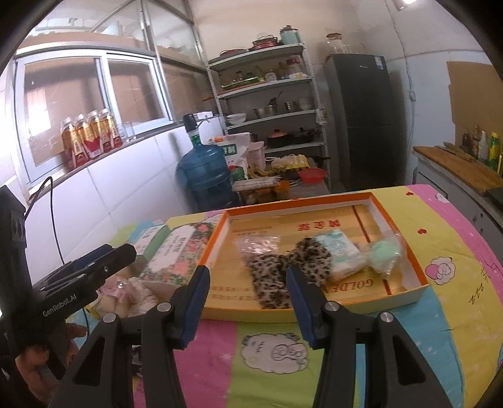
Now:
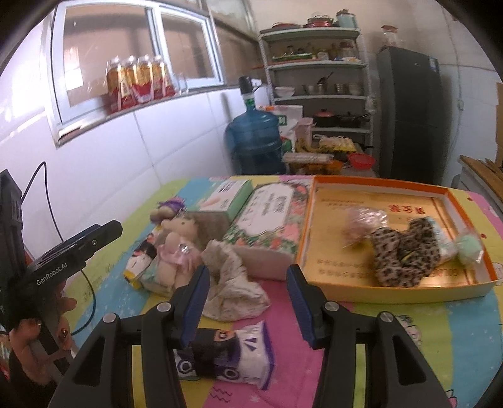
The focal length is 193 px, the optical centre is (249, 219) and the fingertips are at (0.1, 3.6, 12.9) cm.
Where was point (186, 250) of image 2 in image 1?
[121, 286]
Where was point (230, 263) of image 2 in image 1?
[138, 293]
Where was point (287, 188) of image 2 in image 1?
[191, 228]
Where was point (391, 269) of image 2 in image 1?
[265, 292]
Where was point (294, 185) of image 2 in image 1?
[198, 224]
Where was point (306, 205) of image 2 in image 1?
[204, 242]
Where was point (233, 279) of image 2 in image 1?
[143, 305]
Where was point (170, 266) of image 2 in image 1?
[109, 298]
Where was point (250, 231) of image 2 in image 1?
[153, 269]
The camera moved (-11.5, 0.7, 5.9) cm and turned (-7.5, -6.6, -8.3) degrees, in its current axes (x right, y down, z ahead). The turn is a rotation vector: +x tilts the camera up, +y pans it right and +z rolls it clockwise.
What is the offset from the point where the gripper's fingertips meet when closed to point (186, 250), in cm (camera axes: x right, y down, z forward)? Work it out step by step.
Same point in image 1: (121, 286)
Lens distortion: too large to triangulate
Estimated depth ≈ 22.5 cm
Right of the camera ≈ -7.7 cm
Down from the camera ≈ 3.8 cm
Offset = (right, down, depth) − fingertips = (-7.7, 3.8, 22.5) − (0.1, 3.6, 12.9) = (-7.8, 0.2, 9.6) cm
Between the fingers? no
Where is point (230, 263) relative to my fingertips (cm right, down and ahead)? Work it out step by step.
Same point in image 1: (138, 293)
Lens distortion: too large to triangulate
Estimated depth ≈ 18.3 cm
Right of the camera = (x − centre x) × depth / focal length = (230 − 249) × 18.3 / 193 = -1.8 cm
Down from the camera = (y − centre y) × depth / focal length = (263 − 219) × 18.3 / 193 = 4.2 cm
Offset = (right, down, depth) − fingertips = (-1.8, 4.2, 18.3) − (0.1, 3.6, 12.9) = (-1.9, 0.6, 5.4) cm
Between the fingers? no
